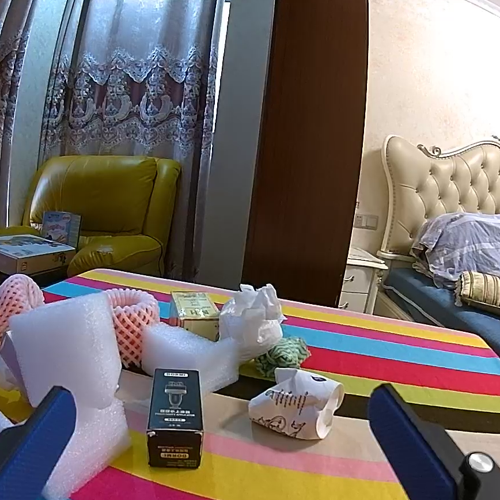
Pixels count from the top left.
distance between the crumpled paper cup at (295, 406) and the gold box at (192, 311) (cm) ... 18
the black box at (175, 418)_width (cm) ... 4
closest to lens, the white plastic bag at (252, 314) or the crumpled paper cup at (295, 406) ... crumpled paper cup
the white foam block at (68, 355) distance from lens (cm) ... 20
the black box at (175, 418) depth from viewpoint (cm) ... 24
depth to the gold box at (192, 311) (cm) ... 41
